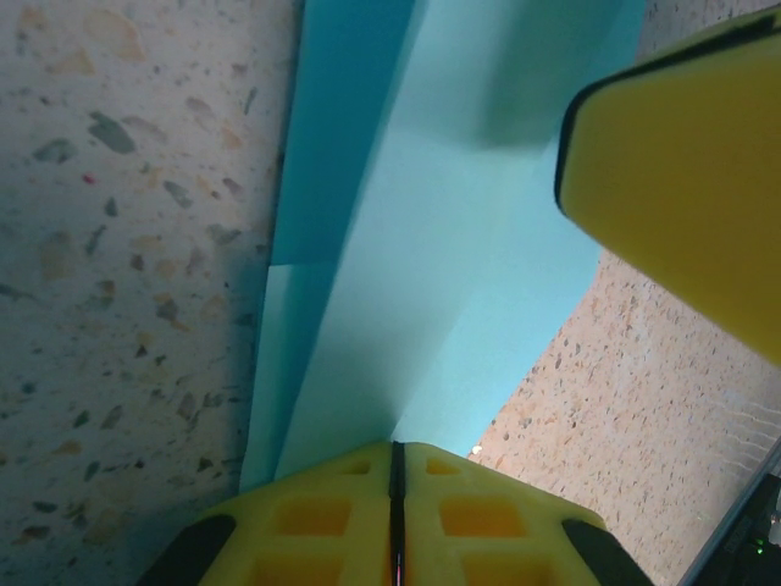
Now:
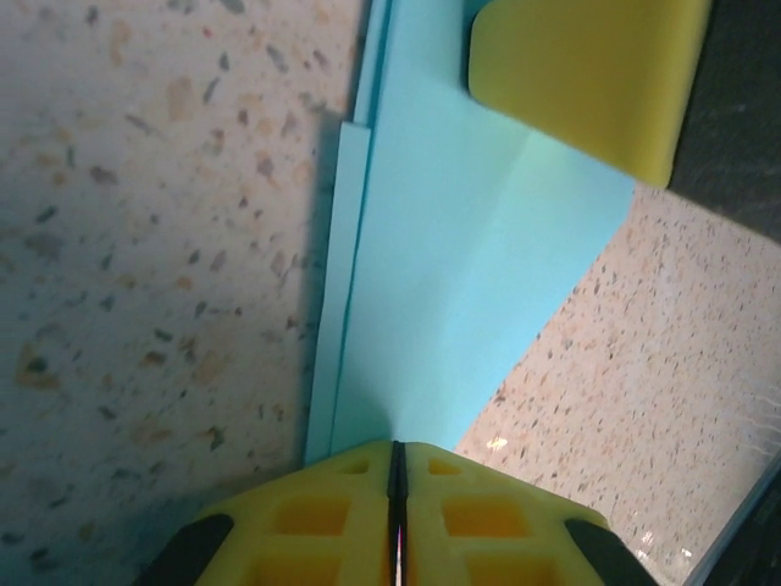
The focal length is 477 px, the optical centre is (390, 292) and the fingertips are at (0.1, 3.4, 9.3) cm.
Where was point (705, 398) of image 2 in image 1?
[675, 444]
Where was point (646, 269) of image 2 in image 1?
[612, 333]
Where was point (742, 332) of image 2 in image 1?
[714, 374]
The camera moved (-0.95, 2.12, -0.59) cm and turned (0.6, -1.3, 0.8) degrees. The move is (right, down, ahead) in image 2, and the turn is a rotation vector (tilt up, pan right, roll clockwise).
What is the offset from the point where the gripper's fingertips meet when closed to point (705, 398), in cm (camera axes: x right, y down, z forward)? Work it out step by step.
Same point in image 1: (675, 444)
Lens distortion: small
Corrected for the turn = (675, 444) rotated by (-0.6, 1.3, -0.8) degrees = (693, 448)
Parallax in y = 448 − 398 = 50 px
Pixels from centre = 448 − 292 = 156 px
Depth = (focal length × move down − pixels from centre × move ahead) ÷ parallax = (477 × 2.12 − 156 × (-0.59)) ÷ 50 = (1011.24 − (-92.04)) ÷ 50 = 1103.28 ÷ 50 = 22.1 cm
Right of the camera ≈ 14.9 cm
Down from the camera ≈ 5.0 cm
Offset = (right, down, depth) − fingertips = (14.9, 5.0, 22.1) − (0.1, 3.4, 9.3) = (14.8, 1.6, 12.8) cm
If I closed now, would that point be between the fingertips? no
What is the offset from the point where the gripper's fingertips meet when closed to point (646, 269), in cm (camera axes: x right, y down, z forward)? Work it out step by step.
Same point in image 1: (612, 333)
Lens distortion: small
Corrected for the turn = (612, 333) rotated by (-0.6, 1.3, -0.8) degrees = (626, 335)
Parallax in y = 335 − 269 = 66 px
Pixels from centre = 335 − 292 = 43 px
Depth = (focal length × move down − pixels from centre × move ahead) ÷ parallax = (477 × 2.12 − 43 × (-0.59)) ÷ 66 = (1011.24 − (-25.37)) ÷ 66 = 1036.61 ÷ 66 = 15.7 cm
Right of the camera = (x − centre x) × depth ÷ focal length = (646 − 390) × 15.7 ÷ 477 = 8.4 cm
Down from the camera = (y − centre y) × depth ÷ focal length = (269 − 292) × 15.7 ÷ 477 = -0.8 cm
Offset = (right, down, depth) − fingertips = (8.4, -0.8, 15.7) − (0.1, 3.4, 9.3) = (8.3, -4.2, 6.4) cm
If I closed now, would that point be between the fingertips? no
